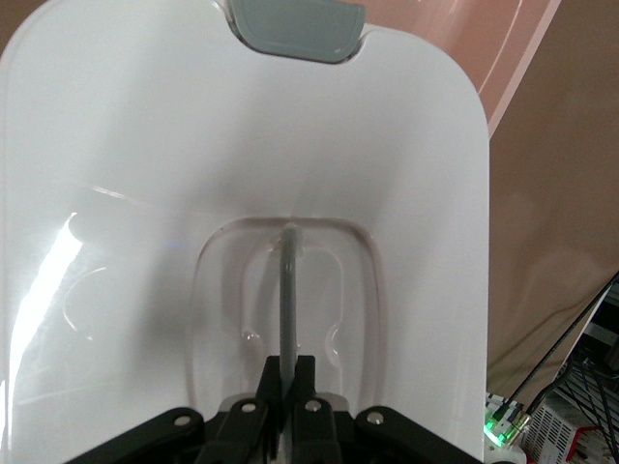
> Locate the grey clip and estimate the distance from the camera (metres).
x=295, y=24, 0.174 m
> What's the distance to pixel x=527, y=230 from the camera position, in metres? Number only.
0.622
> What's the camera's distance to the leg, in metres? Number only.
Leg not found.
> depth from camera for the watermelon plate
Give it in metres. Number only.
Not in the image.
